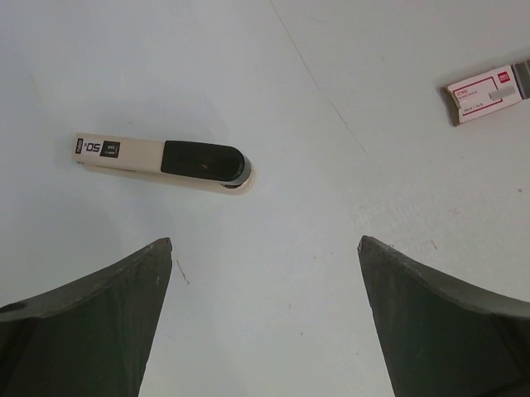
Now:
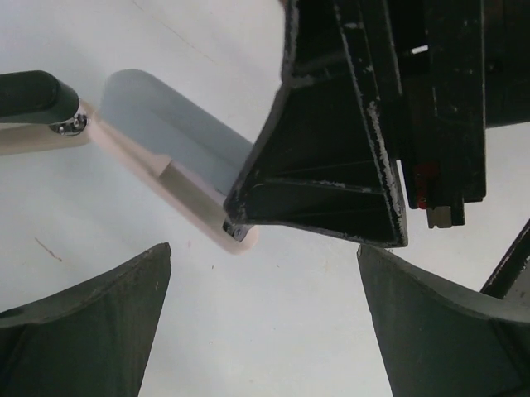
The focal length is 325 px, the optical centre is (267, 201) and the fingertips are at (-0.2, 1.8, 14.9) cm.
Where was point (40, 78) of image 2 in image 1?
[232, 154]
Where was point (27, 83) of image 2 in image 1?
[220, 156]
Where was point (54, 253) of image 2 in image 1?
[185, 276]
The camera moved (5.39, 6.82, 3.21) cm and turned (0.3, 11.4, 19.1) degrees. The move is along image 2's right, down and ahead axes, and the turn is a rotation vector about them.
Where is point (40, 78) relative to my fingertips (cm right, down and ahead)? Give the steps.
Match in image 1: (232, 154)
Lens distortion: small
Corrected for the turn = (232, 154) rotated by (-0.3, -11.4, -19.1) degrees = (151, 179)
Shift in x = 151 − 40 = 111 px
Pixels from centre = 151 − 267 = -116 px
Depth = (focal length × move right − pixels from centre × move ahead) / shift = (325 × 5.39 − (-116) × 3.21) / 111 = (1751.75 − (-372.36)) / 111 = 2124.11 / 111 = 19.1 cm
Right of the camera ≈ -13.5 cm
Down from the camera ≈ -7.3 cm
From the fingertips = (right, down, depth) − fingertips = (-13.5, -7.3, 19.1) − (-0.2, 1.8, 14.9) = (-13.3, -9.1, 4.2) cm
Would the fingertips close on that exact spot? no
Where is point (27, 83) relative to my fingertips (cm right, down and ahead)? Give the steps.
Match in image 1: (220, 156)
Lens distortion: small
Corrected for the turn = (220, 156) rotated by (-0.3, -11.4, -19.1) degrees = (140, 185)
Shift in x = 140 − 27 = 113 px
Pixels from centre = 140 − 267 = -127 px
Depth = (focal length × move right − pixels from centre × move ahead) / shift = (325 × 5.39 − (-127) × 3.21) / 113 = (1751.75 − (-407.67)) / 113 = 2159.42 / 113 = 19.1 cm
Right of the camera ≈ -14.3 cm
Down from the camera ≈ -7.0 cm
From the fingertips = (right, down, depth) − fingertips = (-14.3, -7.0, 19.1) − (-0.2, 1.8, 14.9) = (-14.1, -8.8, 4.2) cm
Would the fingertips close on that exact spot? no
